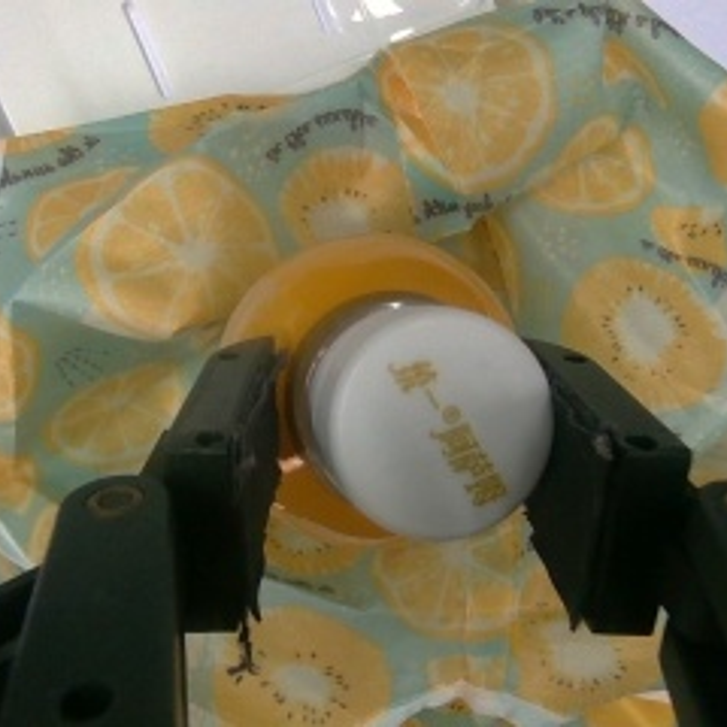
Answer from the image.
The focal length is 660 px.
Prompt: Where the white cap at pixel (431, 404) is the reference, is the white tray at pixel (7, 68) right or left of it in the photo?
Response: left

Prompt: Relative to the white cap at pixel (431, 404), is the white tray at pixel (7, 68) farther from or closer to the camera?
Response: farther

Prompt: Is the white cap at pixel (431, 404) too wide for fingers limited to a 6 cm opening? Reply YES or NO.
Response: NO

Prompt: For the white tray at pixel (7, 68) to reach the white cap at pixel (431, 404), which vertical direction in the image does it need to move?
Response: down

